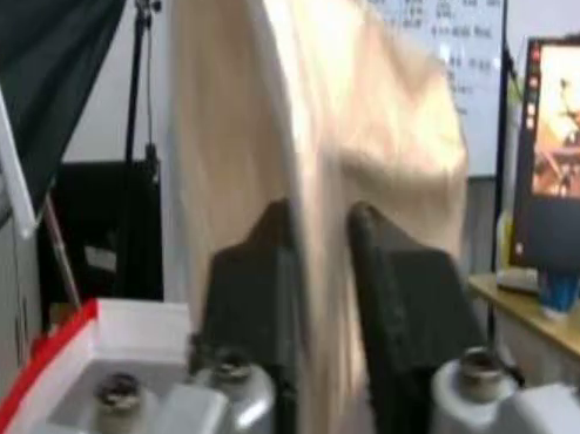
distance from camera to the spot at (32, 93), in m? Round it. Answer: 1.11 m.
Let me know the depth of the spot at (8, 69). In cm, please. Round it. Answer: 108 cm.
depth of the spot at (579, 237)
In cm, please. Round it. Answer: 116 cm.
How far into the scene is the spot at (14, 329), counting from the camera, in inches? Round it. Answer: 81 in.
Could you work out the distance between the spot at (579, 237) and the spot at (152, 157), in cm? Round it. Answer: 174 cm.
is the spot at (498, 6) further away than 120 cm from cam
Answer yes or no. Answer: Yes.
